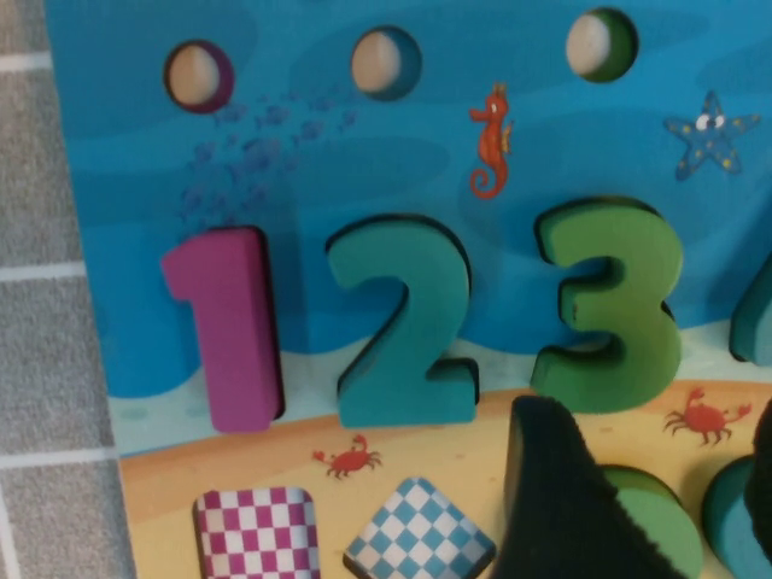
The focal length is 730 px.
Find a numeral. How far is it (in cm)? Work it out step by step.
Pixel: (395, 385)
Opposite edges: (395, 216), (409, 423)
Size in pixels = sqrt((409 - 395)^2 + (423 - 216)^2) = 207 px
Real size ≈ 3.9 cm
Depth = focal length * real size / size in pixels = 730 * 3.9 / 207 = 13.8 cm
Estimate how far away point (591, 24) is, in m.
0.130
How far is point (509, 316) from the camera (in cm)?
14.0
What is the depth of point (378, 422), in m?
0.139
